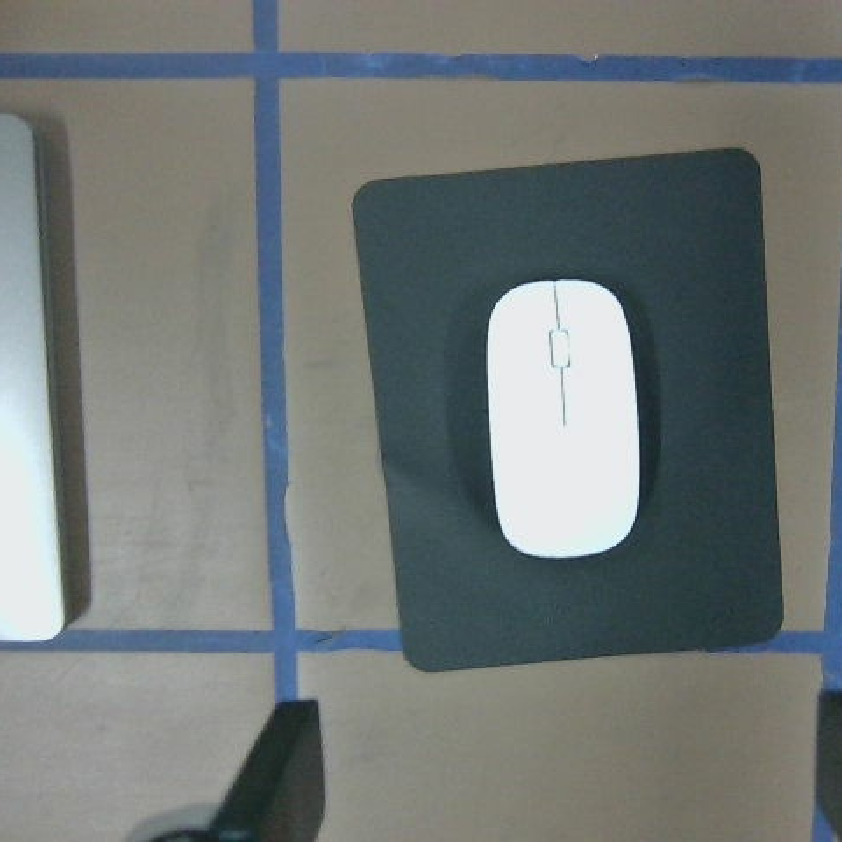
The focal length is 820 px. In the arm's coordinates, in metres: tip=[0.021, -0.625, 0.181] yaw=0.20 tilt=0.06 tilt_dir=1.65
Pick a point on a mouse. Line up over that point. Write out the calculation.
Mouse: pixel (563, 439)
Going straight down, the gripper lands at: (531, 543)
Error right in the picture: about 0.014 m
Error up in the picture: about 0.043 m
Picture right, in the arm's axes = (cos(yaw), sin(yaw)) = (cos(0.20), sin(0.20)) = (0.980, 0.199)
Picture up, in the arm's axes = (-sin(yaw), cos(yaw)) = (-0.199, 0.980)
Move = error right * picture right + error up * picture up = 0.014 * (0.980, 0.199) + 0.043 * (-0.199, 0.980) = (0.005, 0.045) m
Goal = tip + move = (0.021, -0.625) + (0.005, 0.045) = (0.026, -0.580) m
Distance to move = sqrt(0.005^2 + 0.045^2) = 0.045 m
Lined up before moving (within 0.02 m)? 0.045 >= 0.02, so no
